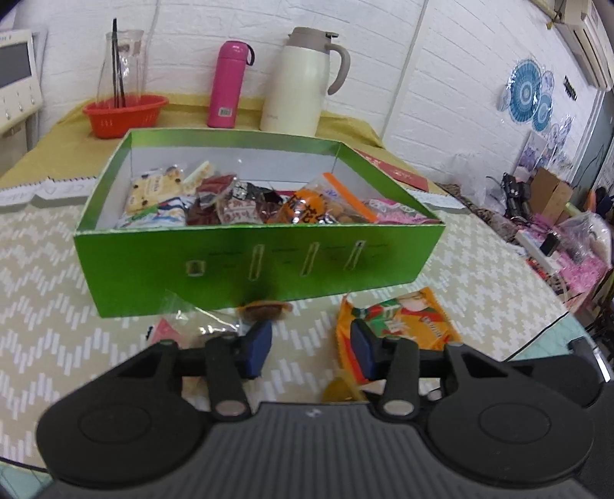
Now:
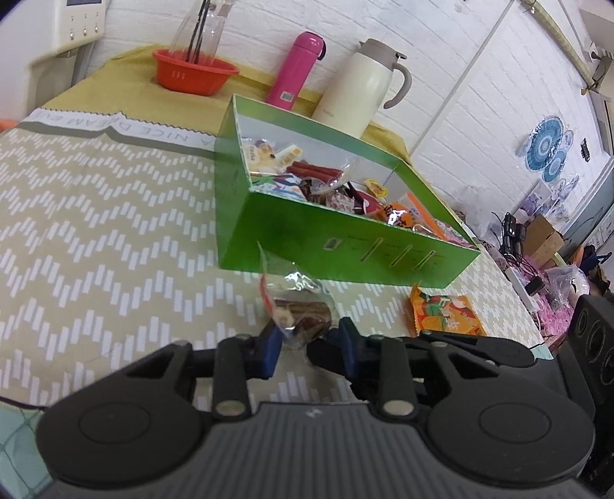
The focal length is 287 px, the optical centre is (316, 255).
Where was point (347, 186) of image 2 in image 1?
[270, 189]
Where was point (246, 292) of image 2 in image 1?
[122, 339]
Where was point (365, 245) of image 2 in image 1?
[242, 259]
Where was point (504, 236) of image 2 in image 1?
[507, 198]
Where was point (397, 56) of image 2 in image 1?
[328, 36]
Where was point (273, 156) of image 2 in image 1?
[178, 180]
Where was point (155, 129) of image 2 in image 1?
[77, 185]
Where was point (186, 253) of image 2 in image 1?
[74, 307]
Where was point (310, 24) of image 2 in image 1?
[232, 33]
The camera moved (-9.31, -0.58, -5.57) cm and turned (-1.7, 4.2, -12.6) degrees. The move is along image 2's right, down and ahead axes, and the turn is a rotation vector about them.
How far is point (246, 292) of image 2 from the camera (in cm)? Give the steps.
In image 1: (122, 339)
Lens distortion: too large to triangulate
Depth by eye: about 19.2 cm
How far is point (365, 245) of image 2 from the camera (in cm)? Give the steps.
In image 1: (242, 259)
Lens distortion: small
Corrected for the turn = (242, 259) rotated by (1.7, -4.2, 12.6) degrees = (221, 232)
Disparity in x = 221 - 365 = -144 px
Pixels from centre = 221 - 316 = -95 px
Depth = (focal length * move right - pixels from centre * move ahead) / disparity = (287 * (-9.31) - (-95) * (-5.57)) / (-144) = (-2671.97 - 529.15) / (-144) = -3201.12 / (-144) = 22.2 cm
